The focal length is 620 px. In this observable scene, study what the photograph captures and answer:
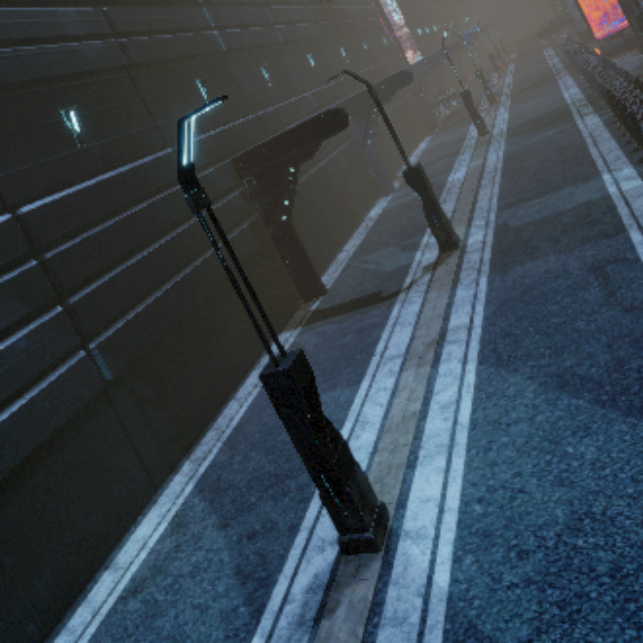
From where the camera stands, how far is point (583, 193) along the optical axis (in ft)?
56.4

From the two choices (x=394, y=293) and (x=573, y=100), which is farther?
(x=573, y=100)

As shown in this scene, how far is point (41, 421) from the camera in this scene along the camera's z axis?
32.5ft

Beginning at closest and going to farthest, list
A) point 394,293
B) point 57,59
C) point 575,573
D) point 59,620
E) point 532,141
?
point 575,573, point 59,620, point 57,59, point 394,293, point 532,141

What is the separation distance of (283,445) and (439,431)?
299 cm

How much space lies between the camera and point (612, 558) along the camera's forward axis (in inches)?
275

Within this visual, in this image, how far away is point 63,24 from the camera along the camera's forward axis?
501 inches

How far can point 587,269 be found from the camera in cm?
1297

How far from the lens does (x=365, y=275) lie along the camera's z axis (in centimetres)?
1926

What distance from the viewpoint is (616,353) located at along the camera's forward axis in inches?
395

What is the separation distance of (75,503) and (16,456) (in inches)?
59.0

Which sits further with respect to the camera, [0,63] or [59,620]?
[0,63]

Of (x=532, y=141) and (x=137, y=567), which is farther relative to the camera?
(x=532, y=141)

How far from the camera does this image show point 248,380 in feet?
50.9

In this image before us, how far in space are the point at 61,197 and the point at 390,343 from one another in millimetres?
7421

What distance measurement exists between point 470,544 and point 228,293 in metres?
9.83

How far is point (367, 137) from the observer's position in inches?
1134

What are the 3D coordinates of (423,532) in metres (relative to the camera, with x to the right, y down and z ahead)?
(1.11, 2.40, 8.33)

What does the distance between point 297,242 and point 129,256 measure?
22.0 feet

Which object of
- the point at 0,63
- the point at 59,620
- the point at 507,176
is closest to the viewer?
the point at 59,620

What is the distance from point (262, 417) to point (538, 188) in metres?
11.5

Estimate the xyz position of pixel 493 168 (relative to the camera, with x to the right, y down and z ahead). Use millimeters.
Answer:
(6454, -5990, 24685)

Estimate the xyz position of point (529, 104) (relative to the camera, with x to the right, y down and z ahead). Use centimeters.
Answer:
(1136, -1225, 3557)
